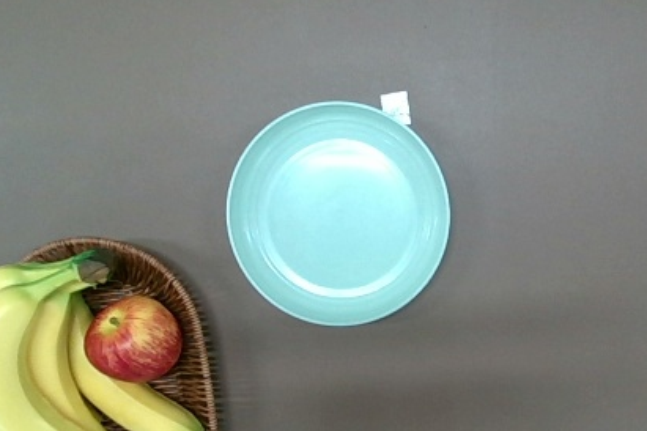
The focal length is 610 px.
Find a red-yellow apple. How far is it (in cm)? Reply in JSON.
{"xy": [134, 337], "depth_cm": 51.2}
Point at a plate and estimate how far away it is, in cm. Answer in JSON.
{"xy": [337, 198], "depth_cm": 55.5}
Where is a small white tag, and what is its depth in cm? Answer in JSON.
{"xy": [395, 101], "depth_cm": 55.0}
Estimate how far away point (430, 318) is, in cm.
56.9
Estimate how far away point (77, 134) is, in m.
0.565
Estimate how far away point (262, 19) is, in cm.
54.7
